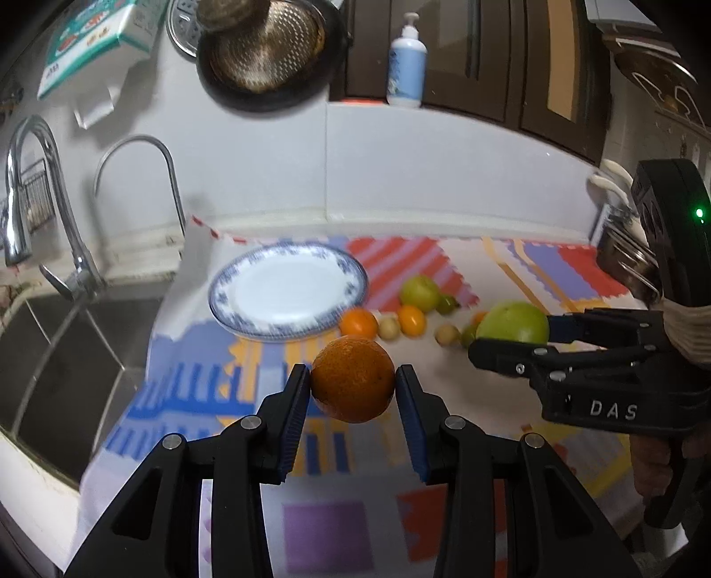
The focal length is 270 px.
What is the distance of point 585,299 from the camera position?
1.284 feet

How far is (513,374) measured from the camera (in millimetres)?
121

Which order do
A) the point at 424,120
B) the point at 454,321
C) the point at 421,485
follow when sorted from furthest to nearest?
the point at 424,120 → the point at 454,321 → the point at 421,485

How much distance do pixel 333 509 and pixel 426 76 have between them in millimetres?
632

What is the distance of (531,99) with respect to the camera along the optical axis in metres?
0.377

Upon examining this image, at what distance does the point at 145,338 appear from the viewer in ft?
1.342

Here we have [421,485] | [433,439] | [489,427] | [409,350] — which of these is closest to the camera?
[433,439]

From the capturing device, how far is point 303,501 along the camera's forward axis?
16.7 centimetres

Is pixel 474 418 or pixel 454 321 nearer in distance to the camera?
pixel 474 418

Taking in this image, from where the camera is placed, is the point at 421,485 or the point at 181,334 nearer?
the point at 421,485

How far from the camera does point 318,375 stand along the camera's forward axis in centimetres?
11.4

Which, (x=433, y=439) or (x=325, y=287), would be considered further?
(x=325, y=287)

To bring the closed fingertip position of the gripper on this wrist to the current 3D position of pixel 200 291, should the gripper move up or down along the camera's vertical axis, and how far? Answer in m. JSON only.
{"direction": "up", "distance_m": 0.051}

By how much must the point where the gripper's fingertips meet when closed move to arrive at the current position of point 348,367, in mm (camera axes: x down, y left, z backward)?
(-8, 1, 19)

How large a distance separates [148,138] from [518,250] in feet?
2.251

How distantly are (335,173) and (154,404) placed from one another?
0.429m

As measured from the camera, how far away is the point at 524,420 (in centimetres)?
21.9

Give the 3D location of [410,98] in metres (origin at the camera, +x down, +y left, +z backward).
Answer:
(-0.334, -0.097, -0.351)

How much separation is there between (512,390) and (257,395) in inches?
10.46

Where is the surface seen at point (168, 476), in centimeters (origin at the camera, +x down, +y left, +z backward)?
(4.3, 4.5, -4.6)

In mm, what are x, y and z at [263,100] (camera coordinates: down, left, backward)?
(-293, 128, -302)

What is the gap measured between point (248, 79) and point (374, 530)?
519mm

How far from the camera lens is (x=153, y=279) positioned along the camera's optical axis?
40.9 cm

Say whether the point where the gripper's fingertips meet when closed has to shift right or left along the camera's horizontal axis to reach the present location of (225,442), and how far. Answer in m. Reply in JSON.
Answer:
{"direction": "left", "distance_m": 0.035}

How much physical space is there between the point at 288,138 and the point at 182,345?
1.119 ft

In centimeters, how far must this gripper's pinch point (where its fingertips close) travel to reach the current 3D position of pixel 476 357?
7.2

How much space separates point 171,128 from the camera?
12.32 inches
